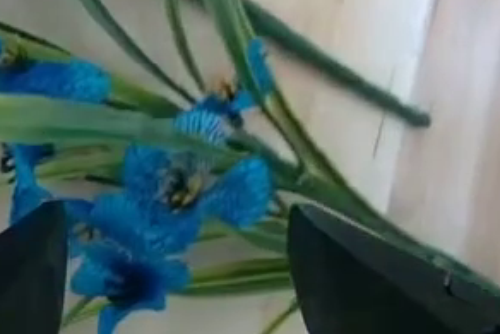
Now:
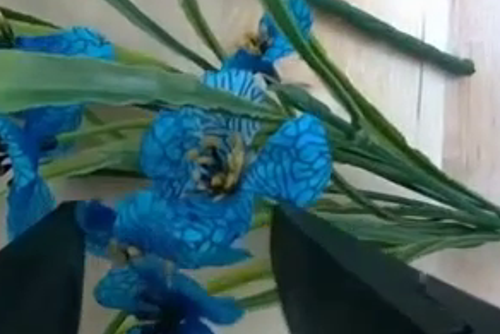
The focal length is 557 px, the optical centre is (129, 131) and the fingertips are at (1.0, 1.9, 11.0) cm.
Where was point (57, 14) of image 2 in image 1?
[66, 33]
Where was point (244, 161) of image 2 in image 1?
[201, 186]
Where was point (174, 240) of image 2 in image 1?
[135, 235]
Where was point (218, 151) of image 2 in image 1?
[183, 173]
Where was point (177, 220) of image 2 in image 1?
[141, 220]
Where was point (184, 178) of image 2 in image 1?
[153, 190]
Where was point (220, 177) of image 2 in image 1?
[180, 194]
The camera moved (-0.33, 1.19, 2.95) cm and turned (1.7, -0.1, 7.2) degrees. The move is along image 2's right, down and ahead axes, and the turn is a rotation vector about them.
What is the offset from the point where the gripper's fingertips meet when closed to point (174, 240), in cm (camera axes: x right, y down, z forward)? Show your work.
Same point in image 1: (135, 235)
Lens distortion: small
Corrected for the turn = (135, 235) rotated by (-1.7, 0.1, -7.2) degrees = (150, 251)
Parallax in x = 150 - 174 = -24 px
Pixels from centre = 150 - 129 = 21 px
Depth = (focal length · move right - pixels from centre · move ahead) / parallax = (557 · (-0.33) - 21 · 2.95) / (-24) = (-183.81 - 61.95) / (-24) = -245.76 / (-24) = 10.2 cm
Right of the camera = (x - centre x) · depth / focal length = (174 - 129) · 10.2 / 557 = 0.8 cm
Down from the camera = (y - centre y) · depth / focal length = (240 - 131) · 10.2 / 557 = 2.0 cm
From the fingertips = (right, down, depth) - fingertips = (0.8, 2.0, 10.2) - (1.0, 1.9, 11.0) = (-0.2, 0.1, -0.8) cm
Between the fingers? yes
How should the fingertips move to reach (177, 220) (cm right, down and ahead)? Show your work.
Same point in image 1: (141, 220)
Lens distortion: small
Corrected for the turn = (141, 220) rotated by (-1.7, 0.1, -7.2) degrees = (154, 235)
Parallax in x = 154 - 177 = -23 px
Pixels from centre = 154 - 129 = 25 px
Depth = (focal length · move right - pixels from centre · move ahead) / parallax = (557 · (-0.33) - 25 · 2.95) / (-23) = (-183.81 - 73.75) / (-23) = -257.56 / (-23) = 11.2 cm
Right of the camera = (x - centre x) · depth / focal length = (177 - 129) · 11.2 / 557 = 1.0 cm
Down from the camera = (y - centre y) · depth / focal length = (220 - 131) · 11.2 / 557 = 1.8 cm
From the fingertips = (right, down, depth) - fingertips = (1.0, 1.8, 11.2) - (1.0, 1.9, 11.0) = (0.0, -0.1, 0.2) cm
Between the fingers? yes
